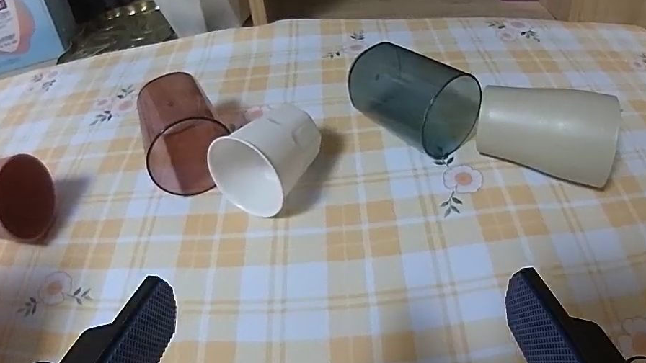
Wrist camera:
Of two statements, 'the beige cup @ (558,132) is left of the centre' and 'the beige cup @ (558,132) is right of the centre', which is true, the second or the first?
the second

From the camera's view, is it untrue that the beige cup @ (558,132) is not to the left of the white cup @ (254,177)?
no

